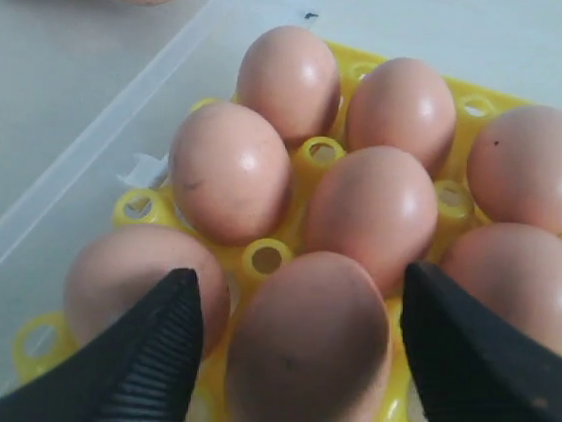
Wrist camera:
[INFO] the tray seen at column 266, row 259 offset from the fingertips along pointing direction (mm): 31
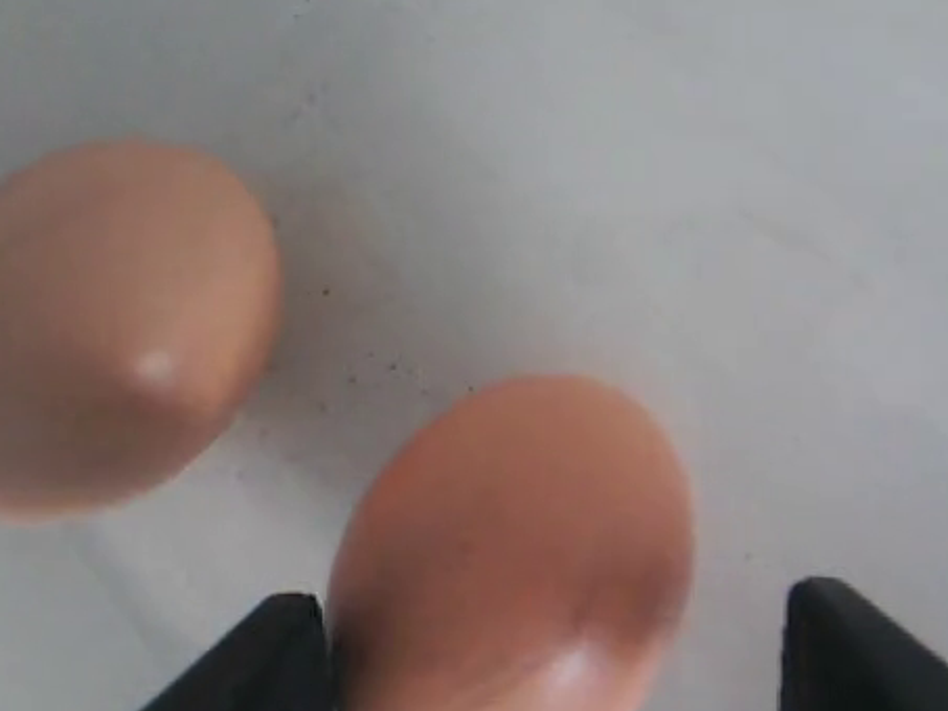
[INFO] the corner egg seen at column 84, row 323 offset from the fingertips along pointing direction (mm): 22
